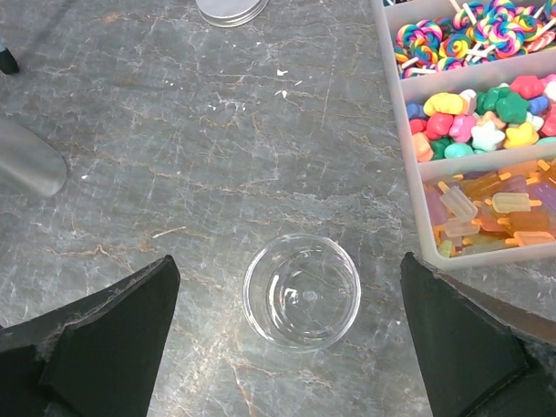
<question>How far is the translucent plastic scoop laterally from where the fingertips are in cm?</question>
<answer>From here, 30.3 cm to the left.</answer>
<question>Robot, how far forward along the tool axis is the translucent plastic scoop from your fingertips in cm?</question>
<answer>That'd be 24.2 cm.</answer>
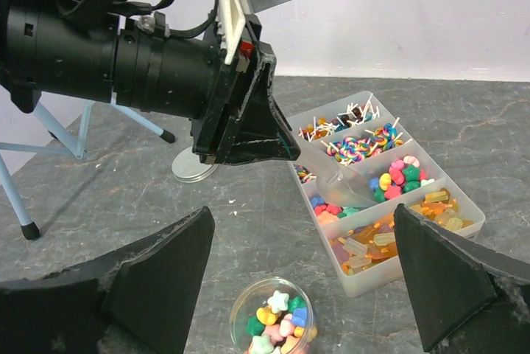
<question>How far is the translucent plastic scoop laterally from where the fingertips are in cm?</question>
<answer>From here, 4.6 cm to the right.</answer>
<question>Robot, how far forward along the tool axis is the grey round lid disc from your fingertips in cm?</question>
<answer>That'd be 26.8 cm.</answer>
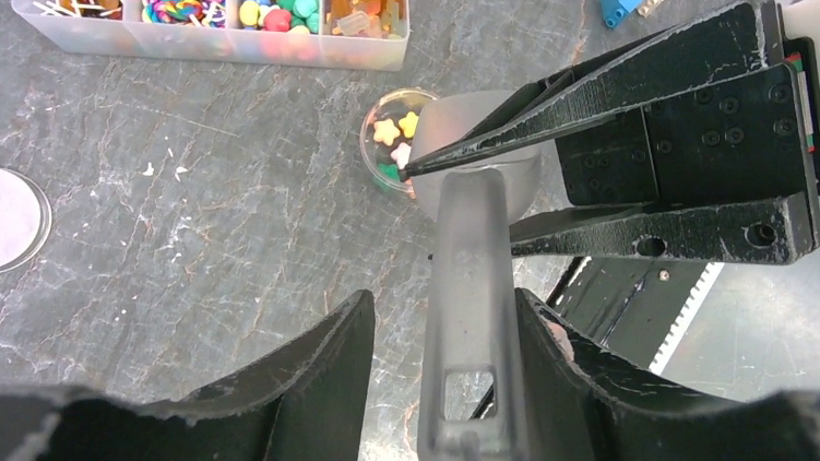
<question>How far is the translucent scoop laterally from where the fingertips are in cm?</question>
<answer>From here, 0.7 cm to the right.</answer>
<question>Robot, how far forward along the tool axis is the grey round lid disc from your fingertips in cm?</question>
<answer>That'd be 17.8 cm.</answer>
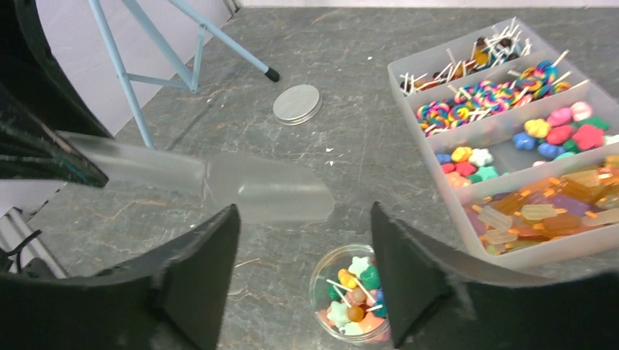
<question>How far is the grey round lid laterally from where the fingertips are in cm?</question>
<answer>From here, 1.6 cm to the left.</answer>
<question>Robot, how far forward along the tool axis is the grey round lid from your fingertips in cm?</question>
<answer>That'd be 33.9 cm.</answer>
